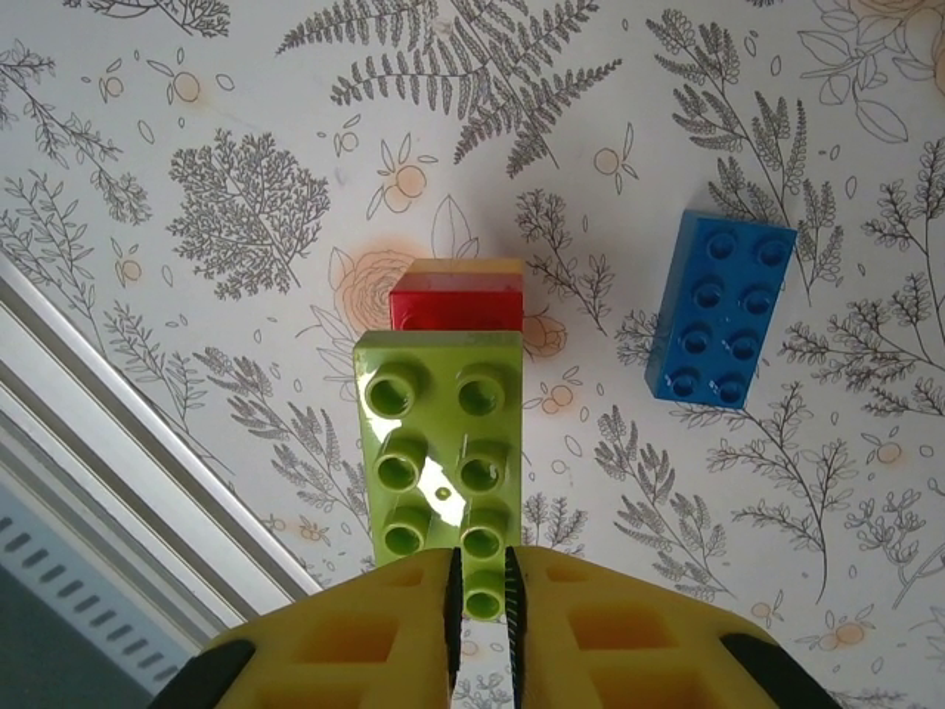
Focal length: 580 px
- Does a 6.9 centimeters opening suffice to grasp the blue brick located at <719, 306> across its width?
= Yes.
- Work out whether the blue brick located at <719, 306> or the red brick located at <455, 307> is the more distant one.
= blue brick
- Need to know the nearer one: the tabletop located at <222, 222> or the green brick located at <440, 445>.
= green brick
